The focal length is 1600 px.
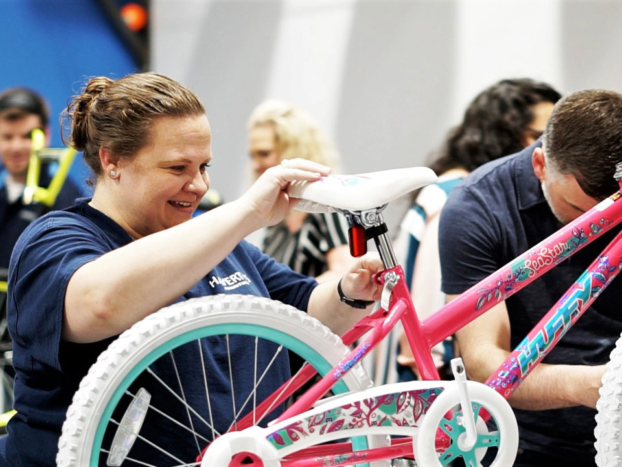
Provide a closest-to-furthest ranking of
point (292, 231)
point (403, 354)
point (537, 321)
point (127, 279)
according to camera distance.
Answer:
point (127, 279)
point (537, 321)
point (403, 354)
point (292, 231)

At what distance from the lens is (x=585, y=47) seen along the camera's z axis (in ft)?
20.6

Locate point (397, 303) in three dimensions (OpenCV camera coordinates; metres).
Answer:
(0.12, 0.10, 2.26)

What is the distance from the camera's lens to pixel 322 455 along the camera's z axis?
2.13 m

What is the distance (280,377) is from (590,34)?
4186mm

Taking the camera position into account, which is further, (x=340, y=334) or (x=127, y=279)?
(x=340, y=334)

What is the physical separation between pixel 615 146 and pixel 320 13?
5.42 m

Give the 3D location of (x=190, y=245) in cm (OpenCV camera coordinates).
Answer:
(-14, 1, 193)

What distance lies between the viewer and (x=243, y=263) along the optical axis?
2563mm

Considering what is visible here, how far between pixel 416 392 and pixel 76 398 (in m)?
0.47

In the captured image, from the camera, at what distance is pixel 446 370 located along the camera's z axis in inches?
157

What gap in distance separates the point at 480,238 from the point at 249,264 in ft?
1.69

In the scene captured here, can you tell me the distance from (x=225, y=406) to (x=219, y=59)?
6322 millimetres

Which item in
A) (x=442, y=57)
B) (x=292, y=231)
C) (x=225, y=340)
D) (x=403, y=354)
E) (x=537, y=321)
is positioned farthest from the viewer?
(x=442, y=57)

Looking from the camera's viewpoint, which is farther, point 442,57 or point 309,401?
point 442,57

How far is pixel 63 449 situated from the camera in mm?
1902

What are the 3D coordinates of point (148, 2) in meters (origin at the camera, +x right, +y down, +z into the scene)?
(-0.93, -1.31, 9.13)

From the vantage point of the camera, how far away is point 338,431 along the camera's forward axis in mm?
2066

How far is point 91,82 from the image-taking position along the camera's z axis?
238 centimetres

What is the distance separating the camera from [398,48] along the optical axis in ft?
24.2

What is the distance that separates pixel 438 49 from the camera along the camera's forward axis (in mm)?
7148

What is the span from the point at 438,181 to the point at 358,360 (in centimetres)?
242

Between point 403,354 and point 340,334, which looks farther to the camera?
point 403,354
